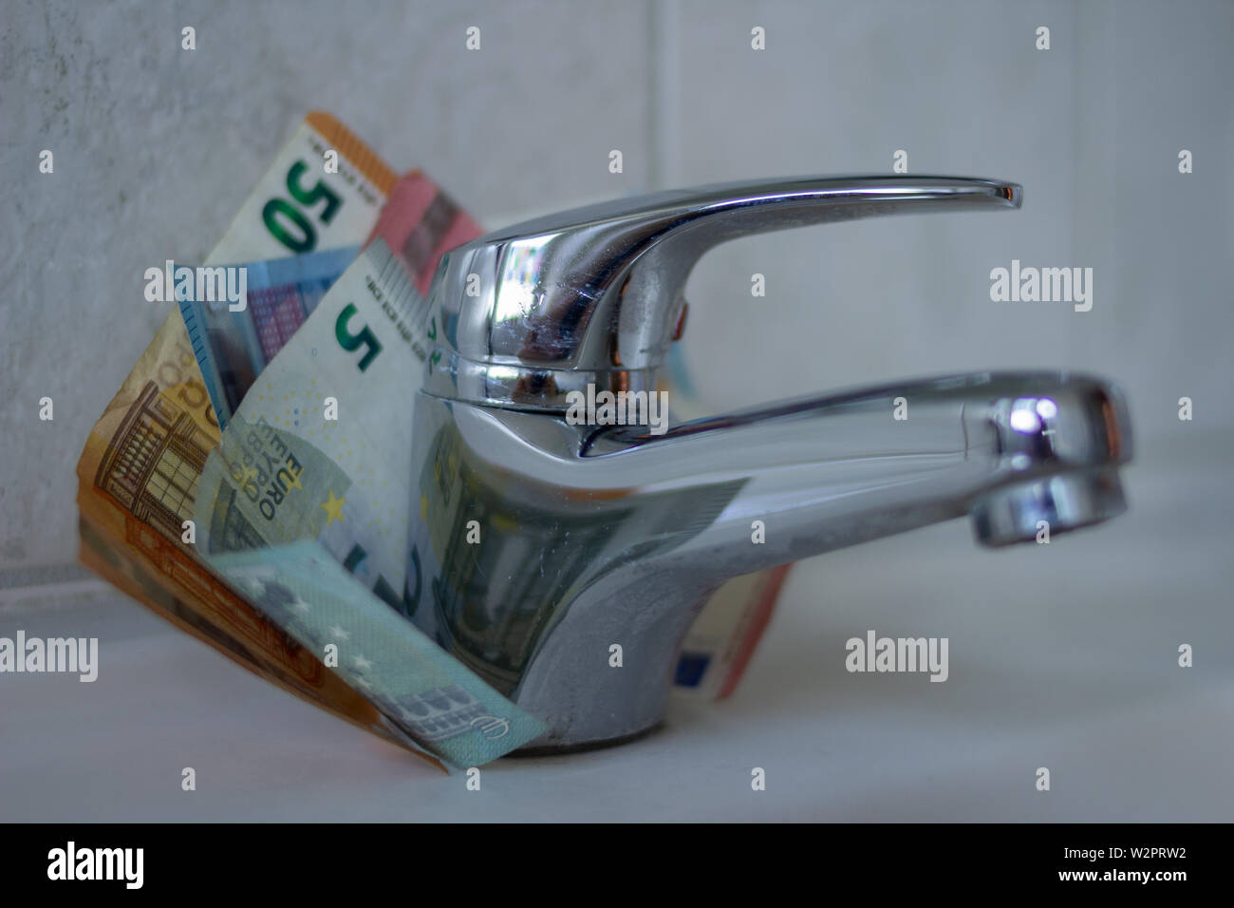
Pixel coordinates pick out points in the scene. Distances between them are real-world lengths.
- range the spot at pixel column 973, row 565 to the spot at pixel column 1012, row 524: 21 centimeters
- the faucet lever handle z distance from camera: 35 centimeters
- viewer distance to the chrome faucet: 33 centimeters
